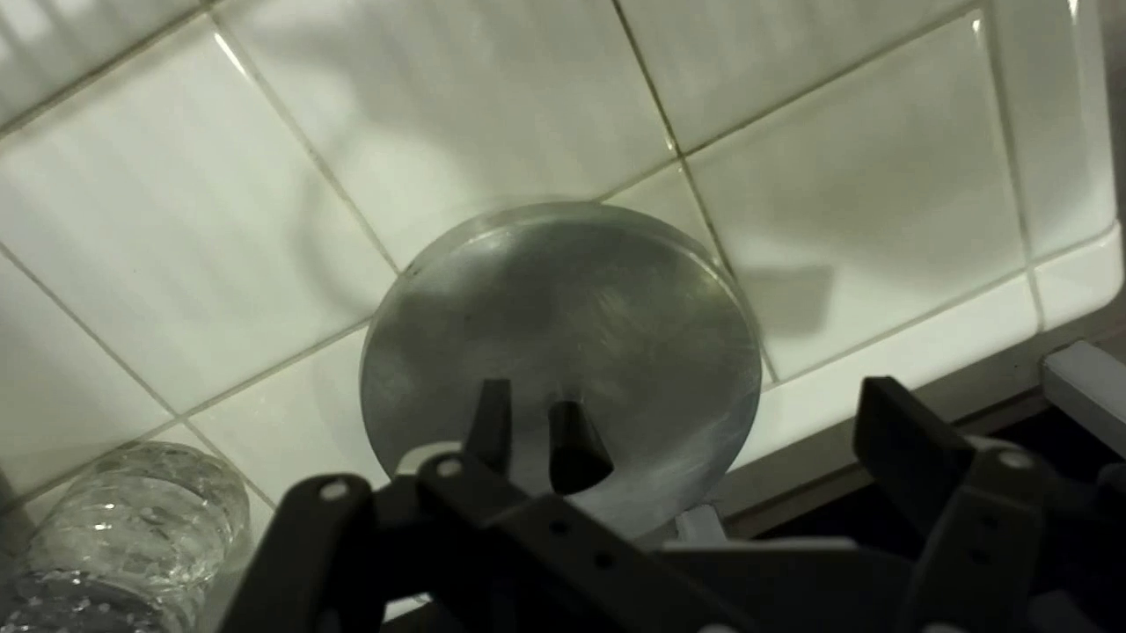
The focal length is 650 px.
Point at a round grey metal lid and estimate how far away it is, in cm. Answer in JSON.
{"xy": [565, 297], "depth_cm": 22.0}
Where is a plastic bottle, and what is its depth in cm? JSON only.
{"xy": [119, 565], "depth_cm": 22.2}
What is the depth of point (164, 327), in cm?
24.3
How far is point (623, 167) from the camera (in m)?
0.225
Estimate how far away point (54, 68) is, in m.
0.199
